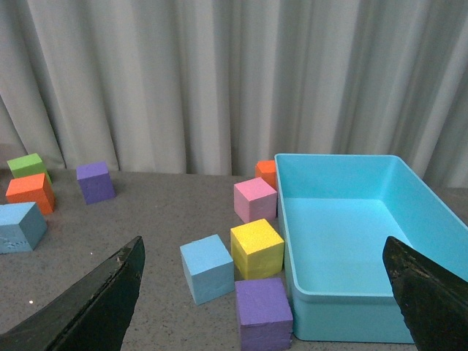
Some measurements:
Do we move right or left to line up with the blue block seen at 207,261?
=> left
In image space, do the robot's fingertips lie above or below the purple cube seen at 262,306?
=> above
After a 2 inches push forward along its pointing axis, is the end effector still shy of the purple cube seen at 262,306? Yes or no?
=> yes
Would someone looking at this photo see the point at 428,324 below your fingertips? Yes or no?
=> yes
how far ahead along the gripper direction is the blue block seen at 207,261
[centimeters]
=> 20.6
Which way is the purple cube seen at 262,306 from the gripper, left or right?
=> right
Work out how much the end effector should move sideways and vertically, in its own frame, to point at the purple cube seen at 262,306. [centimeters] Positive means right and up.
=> 2.3, -22.2
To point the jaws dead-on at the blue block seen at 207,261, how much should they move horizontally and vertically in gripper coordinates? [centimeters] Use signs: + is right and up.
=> -4.5, -22.0
